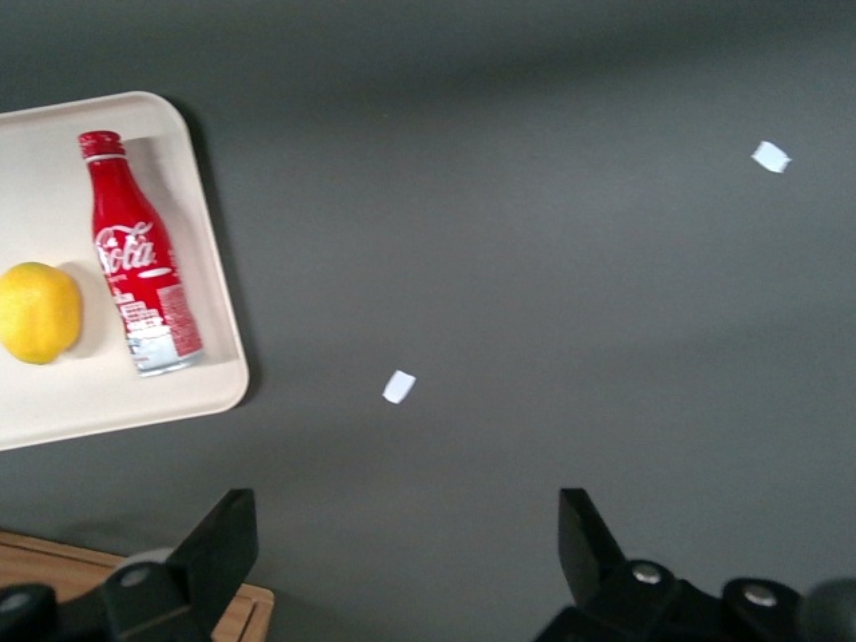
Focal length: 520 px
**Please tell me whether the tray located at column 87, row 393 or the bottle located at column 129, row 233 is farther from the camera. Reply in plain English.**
Given the tray located at column 87, row 393 and the bottle located at column 129, row 233, the farther one from the lens is the tray.

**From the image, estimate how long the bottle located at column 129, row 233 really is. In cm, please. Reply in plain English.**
In real life, the bottle located at column 129, row 233 is about 18.7 centimetres long.

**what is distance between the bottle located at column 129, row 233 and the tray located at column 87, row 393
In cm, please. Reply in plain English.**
The Euclidean distance from the bottle located at column 129, row 233 to the tray located at column 87, row 393 measures 16.6 centimetres.

